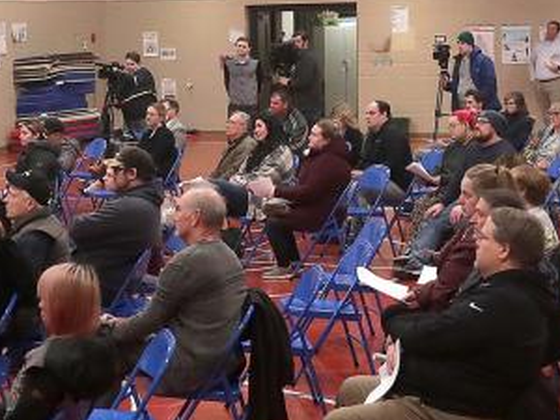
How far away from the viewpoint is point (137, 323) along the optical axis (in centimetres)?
607

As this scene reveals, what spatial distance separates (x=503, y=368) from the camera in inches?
207

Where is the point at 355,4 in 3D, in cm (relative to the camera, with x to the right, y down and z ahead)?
(109, -296, 2218)

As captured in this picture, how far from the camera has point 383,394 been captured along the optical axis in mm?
5496

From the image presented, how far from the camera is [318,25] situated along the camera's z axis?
2286 cm

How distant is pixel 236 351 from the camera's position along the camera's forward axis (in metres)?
6.32

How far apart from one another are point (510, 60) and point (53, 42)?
259 inches

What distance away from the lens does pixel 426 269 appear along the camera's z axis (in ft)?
22.6

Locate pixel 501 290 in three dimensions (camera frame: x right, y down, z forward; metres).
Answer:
(0.76, 0.28, 5.29)

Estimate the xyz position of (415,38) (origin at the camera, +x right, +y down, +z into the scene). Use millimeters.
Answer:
(1913, -2431, 21795)

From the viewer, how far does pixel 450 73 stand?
801 inches

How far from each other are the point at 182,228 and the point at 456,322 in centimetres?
148

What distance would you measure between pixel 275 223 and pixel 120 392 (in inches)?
176

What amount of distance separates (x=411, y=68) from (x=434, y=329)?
659 inches

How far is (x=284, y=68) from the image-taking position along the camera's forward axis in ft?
67.7

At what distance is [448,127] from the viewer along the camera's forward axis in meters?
20.1

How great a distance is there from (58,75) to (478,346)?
17363mm

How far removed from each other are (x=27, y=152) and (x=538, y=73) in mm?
10572
